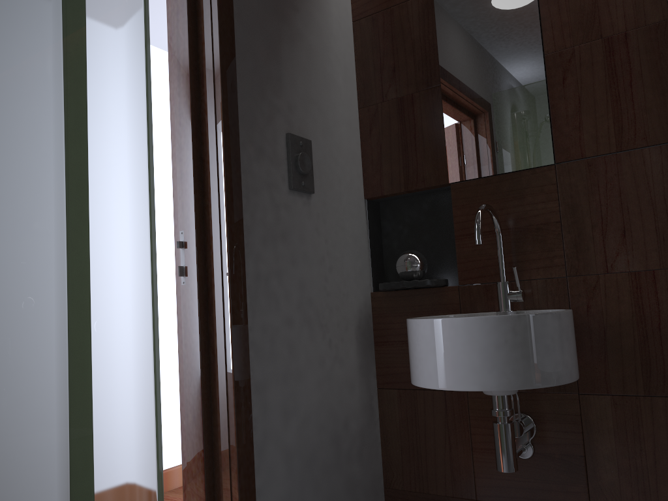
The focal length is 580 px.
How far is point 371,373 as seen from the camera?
6.21 feet

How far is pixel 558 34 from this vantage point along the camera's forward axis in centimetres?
164

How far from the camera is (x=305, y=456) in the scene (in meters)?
1.57

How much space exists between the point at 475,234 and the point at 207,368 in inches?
30.0

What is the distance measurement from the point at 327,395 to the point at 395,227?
0.66m

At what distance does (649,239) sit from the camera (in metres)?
1.49

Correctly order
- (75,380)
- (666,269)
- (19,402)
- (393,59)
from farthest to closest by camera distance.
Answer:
(393,59), (666,269), (75,380), (19,402)

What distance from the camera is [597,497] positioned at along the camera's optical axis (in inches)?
60.0

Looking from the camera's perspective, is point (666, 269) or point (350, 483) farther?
point (350, 483)

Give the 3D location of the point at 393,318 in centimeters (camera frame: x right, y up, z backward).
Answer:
(19, -22, -189)

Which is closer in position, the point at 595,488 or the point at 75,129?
the point at 75,129

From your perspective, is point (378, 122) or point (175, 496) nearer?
point (378, 122)

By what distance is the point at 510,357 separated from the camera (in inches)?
50.7

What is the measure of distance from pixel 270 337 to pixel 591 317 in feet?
2.82

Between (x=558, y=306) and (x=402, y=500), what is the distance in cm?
79

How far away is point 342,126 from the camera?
6.27 ft

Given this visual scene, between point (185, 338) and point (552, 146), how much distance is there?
113cm

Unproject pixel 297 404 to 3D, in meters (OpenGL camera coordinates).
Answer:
(-0.10, -0.41, -1.56)

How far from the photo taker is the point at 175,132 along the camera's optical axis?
149cm

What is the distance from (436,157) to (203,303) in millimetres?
873

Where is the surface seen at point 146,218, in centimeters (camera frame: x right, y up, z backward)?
(-10, 2, -30)

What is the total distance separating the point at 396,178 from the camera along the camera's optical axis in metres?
1.91

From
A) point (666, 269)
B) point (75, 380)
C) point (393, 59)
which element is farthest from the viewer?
point (393, 59)
